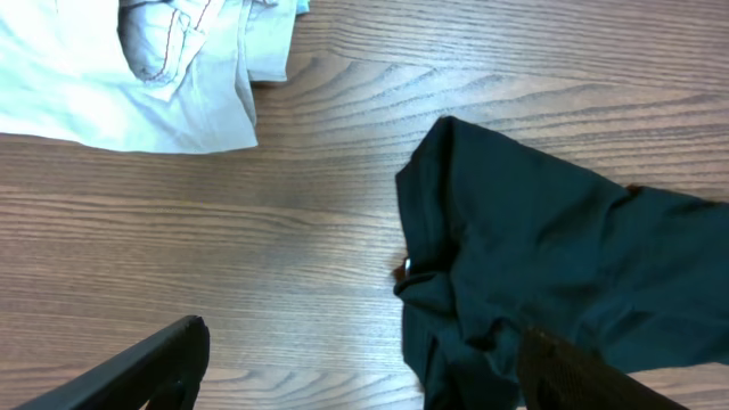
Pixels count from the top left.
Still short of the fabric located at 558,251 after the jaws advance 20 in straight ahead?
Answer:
no
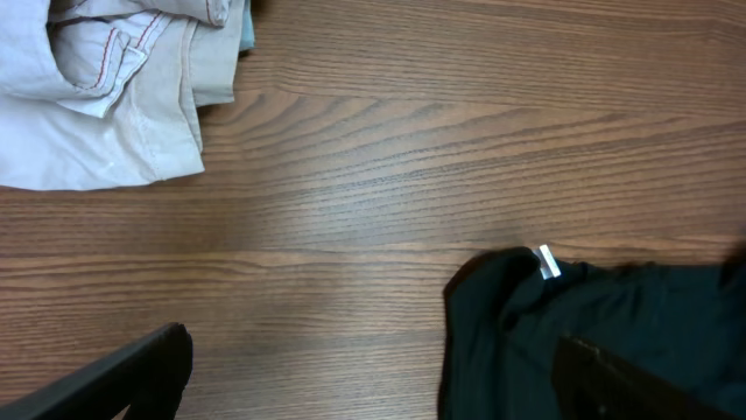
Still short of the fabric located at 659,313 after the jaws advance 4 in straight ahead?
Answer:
yes
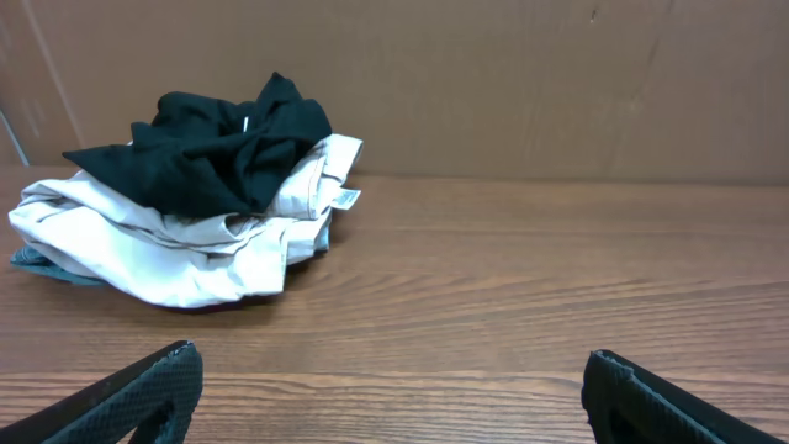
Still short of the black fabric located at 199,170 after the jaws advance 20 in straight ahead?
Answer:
no
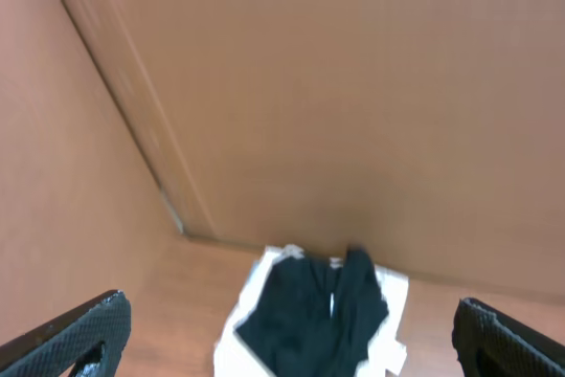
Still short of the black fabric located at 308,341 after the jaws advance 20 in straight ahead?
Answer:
no
